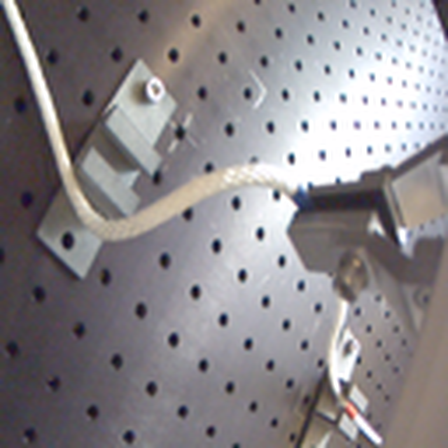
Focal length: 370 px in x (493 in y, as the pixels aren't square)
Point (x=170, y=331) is 0 inches above the work surface.
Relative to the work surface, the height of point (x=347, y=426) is 1 inch.
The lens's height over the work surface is 7 inches.
